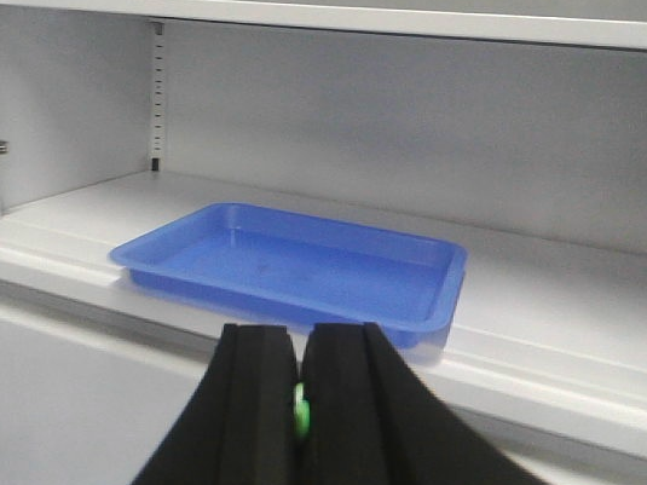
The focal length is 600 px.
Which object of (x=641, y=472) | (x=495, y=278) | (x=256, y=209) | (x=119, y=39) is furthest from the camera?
(x=119, y=39)

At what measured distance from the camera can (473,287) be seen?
661mm

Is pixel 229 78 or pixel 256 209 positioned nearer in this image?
pixel 256 209

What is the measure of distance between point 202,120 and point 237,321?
561mm

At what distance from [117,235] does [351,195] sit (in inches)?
14.90

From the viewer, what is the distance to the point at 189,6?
57.5 cm

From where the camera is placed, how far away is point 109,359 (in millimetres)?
609

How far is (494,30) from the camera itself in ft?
1.608

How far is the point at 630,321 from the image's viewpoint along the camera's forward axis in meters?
0.615

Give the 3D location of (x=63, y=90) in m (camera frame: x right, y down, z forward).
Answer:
(-0.366, -0.215, 0.822)

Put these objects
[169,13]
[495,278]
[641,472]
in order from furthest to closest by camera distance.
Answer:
[495,278] > [169,13] > [641,472]

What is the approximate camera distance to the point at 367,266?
68.3cm

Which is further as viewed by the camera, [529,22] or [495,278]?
[495,278]

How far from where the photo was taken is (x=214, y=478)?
7.5 centimetres

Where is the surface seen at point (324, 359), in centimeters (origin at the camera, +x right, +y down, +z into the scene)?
(0.0, 2.1, 10.8)

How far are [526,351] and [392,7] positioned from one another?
54.2 cm

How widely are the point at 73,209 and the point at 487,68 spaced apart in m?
0.602

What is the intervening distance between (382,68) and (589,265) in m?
0.394

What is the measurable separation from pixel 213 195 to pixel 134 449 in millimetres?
427

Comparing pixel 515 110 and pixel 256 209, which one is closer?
pixel 256 209

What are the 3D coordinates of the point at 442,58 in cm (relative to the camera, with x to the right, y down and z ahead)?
(16.9, -26.3, 85.1)

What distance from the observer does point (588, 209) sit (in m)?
0.838

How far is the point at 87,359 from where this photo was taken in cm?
61.7
